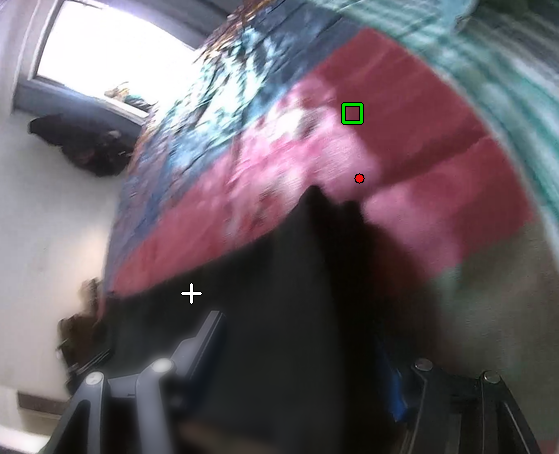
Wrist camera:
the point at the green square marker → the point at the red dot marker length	0.06 m
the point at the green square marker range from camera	0.16 m
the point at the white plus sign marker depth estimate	0.22 m
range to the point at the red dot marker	0.14 m
